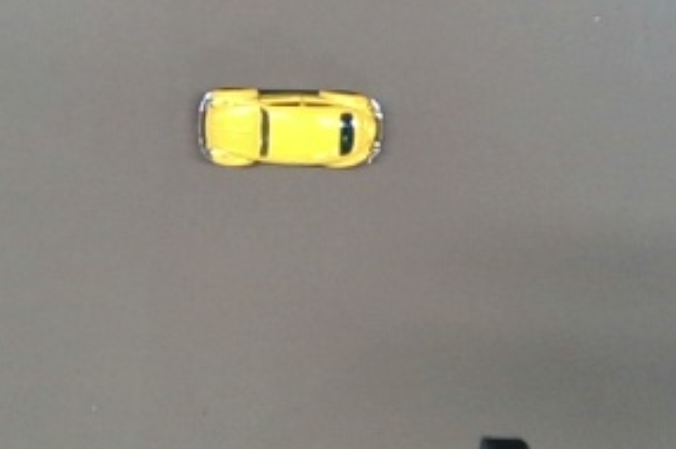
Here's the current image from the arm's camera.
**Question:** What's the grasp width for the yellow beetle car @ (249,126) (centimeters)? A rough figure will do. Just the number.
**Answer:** 4

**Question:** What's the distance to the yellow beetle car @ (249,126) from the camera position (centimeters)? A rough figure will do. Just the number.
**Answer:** 55

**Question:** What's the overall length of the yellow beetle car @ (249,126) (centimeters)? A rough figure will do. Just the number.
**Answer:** 11

